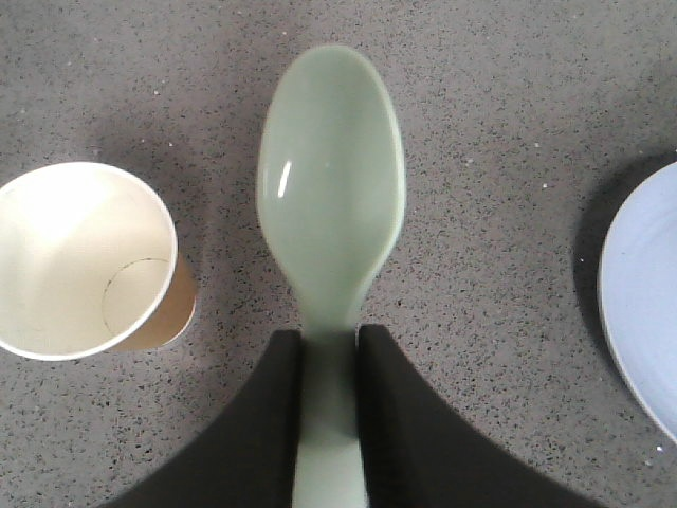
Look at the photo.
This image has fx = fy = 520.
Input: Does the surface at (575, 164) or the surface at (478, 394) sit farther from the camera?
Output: surface at (575, 164)
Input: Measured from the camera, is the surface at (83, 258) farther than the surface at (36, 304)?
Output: yes
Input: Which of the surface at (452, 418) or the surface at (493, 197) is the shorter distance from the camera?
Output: surface at (452, 418)
